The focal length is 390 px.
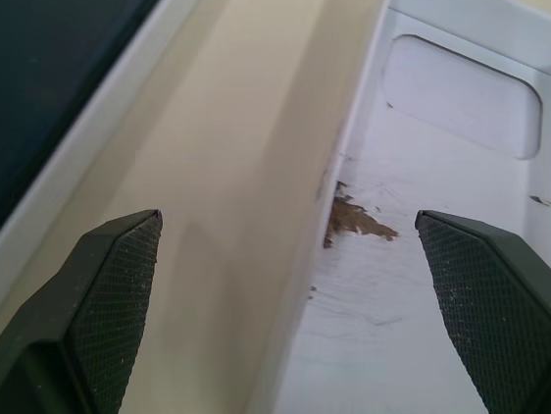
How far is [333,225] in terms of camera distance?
0.131 m

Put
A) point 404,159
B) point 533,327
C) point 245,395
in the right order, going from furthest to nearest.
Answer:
point 404,159, point 245,395, point 533,327

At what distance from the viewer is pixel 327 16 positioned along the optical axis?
166mm

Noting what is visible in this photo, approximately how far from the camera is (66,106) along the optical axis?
9.7cm

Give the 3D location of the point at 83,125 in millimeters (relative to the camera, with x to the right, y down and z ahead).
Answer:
(-52, -22, 102)

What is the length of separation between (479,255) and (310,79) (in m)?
0.099

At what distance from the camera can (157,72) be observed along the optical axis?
13.1cm

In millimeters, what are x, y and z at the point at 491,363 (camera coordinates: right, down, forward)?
(40, 29, 73)

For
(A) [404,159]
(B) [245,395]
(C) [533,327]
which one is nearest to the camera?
(C) [533,327]

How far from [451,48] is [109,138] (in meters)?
0.152

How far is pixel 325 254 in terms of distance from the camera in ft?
0.416

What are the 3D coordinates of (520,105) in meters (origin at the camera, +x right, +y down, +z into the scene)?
(0.110, -0.046, 0.177)

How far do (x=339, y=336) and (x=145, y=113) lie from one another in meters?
0.094

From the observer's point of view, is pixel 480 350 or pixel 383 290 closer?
pixel 480 350

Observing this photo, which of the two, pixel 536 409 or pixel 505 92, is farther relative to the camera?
pixel 505 92

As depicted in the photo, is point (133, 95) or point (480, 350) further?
point (133, 95)

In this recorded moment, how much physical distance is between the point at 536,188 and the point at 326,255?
10.0 centimetres

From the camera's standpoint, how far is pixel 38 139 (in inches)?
3.59

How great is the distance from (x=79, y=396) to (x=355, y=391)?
0.270ft

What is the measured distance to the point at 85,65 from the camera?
0.339 ft

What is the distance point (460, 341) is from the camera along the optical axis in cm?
8.5

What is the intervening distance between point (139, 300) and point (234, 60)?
0.326ft

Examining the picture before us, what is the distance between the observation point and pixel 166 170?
4.84 inches
